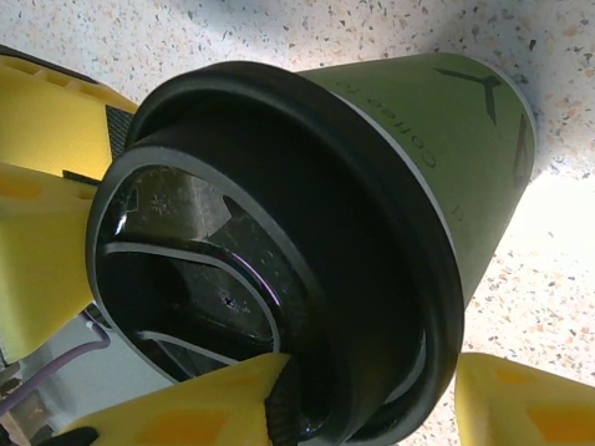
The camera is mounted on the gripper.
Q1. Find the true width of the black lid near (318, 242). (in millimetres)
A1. 71 millimetres

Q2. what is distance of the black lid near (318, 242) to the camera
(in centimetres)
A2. 7.6 centimetres

